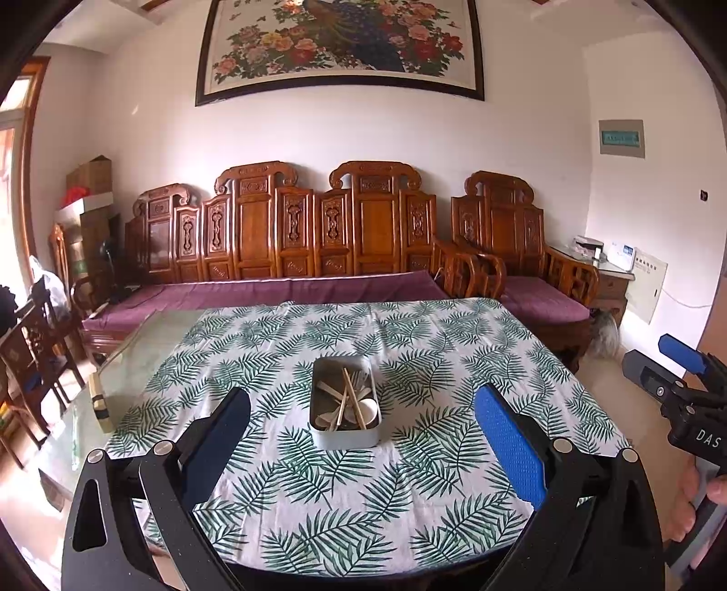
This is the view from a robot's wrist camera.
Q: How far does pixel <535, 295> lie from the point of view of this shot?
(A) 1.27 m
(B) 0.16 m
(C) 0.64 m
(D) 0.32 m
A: A
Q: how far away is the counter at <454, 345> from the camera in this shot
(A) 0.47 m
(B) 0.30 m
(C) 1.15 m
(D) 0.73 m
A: D
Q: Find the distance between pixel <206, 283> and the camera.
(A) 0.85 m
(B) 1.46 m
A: B
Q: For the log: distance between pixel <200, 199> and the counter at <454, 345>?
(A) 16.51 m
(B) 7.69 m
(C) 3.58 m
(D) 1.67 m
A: D
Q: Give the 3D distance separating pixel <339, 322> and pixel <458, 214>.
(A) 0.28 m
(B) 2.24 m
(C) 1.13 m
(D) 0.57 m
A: C
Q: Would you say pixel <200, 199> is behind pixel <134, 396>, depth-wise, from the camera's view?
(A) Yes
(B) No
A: A
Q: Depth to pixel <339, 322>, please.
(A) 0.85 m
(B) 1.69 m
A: A
